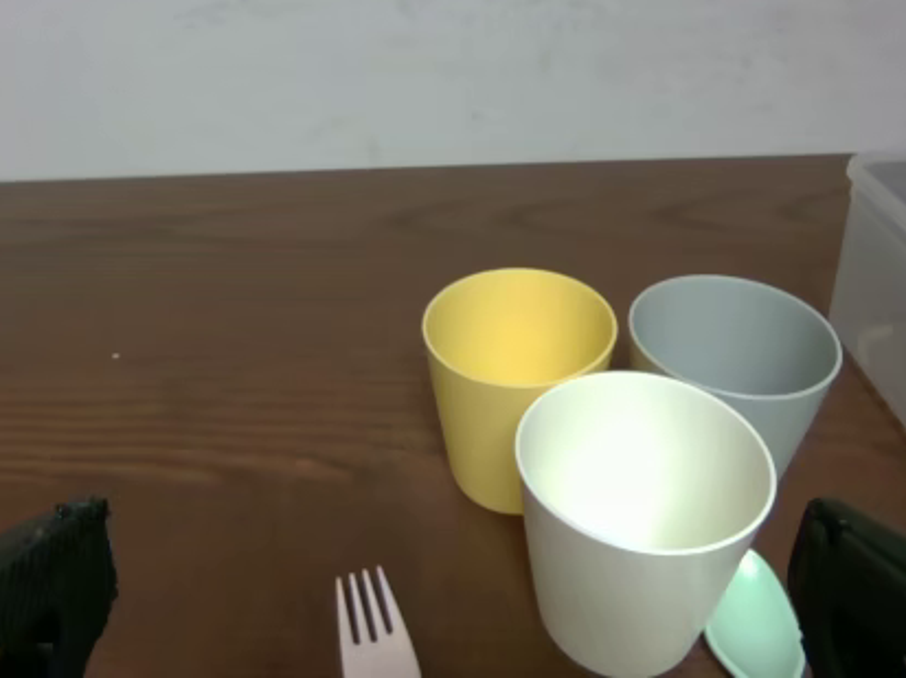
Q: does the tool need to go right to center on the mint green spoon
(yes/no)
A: yes
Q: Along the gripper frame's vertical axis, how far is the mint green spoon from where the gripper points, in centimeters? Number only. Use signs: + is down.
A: 14.2
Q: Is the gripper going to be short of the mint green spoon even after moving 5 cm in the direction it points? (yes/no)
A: yes
